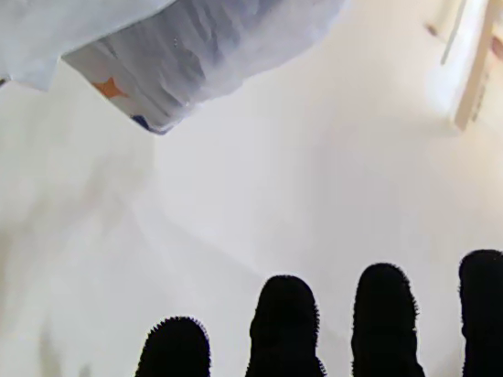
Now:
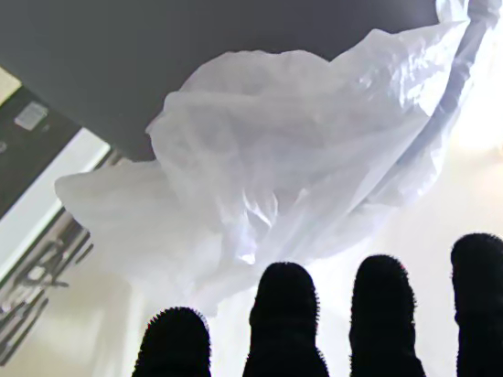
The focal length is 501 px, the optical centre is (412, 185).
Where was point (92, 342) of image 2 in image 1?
out of view
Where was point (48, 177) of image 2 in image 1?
out of view
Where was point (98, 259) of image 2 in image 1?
out of view
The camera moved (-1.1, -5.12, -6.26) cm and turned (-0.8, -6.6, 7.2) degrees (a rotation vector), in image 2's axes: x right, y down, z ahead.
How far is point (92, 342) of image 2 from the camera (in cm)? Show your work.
Same point in image 1: out of view, so can't triangulate
Depth by eye ≈ 42.3 cm
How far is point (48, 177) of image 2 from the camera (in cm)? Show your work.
Same point in image 1: out of view, so can't triangulate
Depth by eye ≈ 45.9 cm
